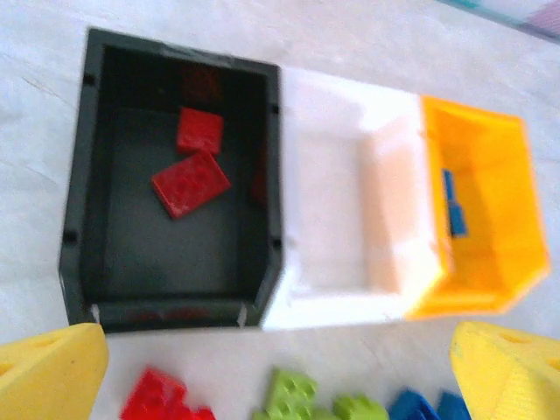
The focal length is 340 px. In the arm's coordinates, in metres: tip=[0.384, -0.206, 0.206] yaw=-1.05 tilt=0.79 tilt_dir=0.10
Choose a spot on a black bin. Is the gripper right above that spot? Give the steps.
Black bin: pixel (141, 269)
Spot straight below the gripper: (192, 317)
Offset right in the image ≈ -0.034 m
Offset up in the image ≈ 0.033 m
Image right, in the arm's axes = (cos(yaw), sin(yaw)) = (cos(-1.05), sin(-1.05)) = (0.498, -0.867)
Image up, in the arm's axes = (-sin(yaw), cos(yaw)) = (0.867, 0.498)
Move = offset right * image right + offset up * image up = -0.034 * (0.498, -0.867) + 0.033 * (0.867, 0.498) = (0.012, 0.046) m
Target = tip + move = (0.384, -0.206) + (0.012, 0.046) = (0.396, -0.160) m
Length of the move = sqrt(0.012^2 + 0.046^2) = 0.048 m
Lined up (within 0.02 m)? 0.048 >= 0.02, so no
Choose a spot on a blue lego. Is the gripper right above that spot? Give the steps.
Blue lego: pixel (411, 406)
Spot straight below the gripper: (192, 317)
Offset right in the image ≈ 0.184 m
Offset up in the image ≈ -0.077 m
Image right, in the arm's axes = (cos(yaw), sin(yaw)) = (cos(-1.05), sin(-1.05)) = (0.498, -0.867)
Image up, in the arm's axes = (-sin(yaw), cos(yaw)) = (0.867, 0.498)
Move = offset right * image right + offset up * image up = 0.184 * (0.498, -0.867) + (-0.077) * (0.867, 0.498) = (0.025, -0.198) m
Target = tip + move = (0.384, -0.206) + (0.025, -0.198) = (0.409, -0.404) m
Length of the move = sqrt(0.025^2 + (-0.198)^2) = 0.200 m
Lined up (within 0.02 m)? 0.200 >= 0.02, so no
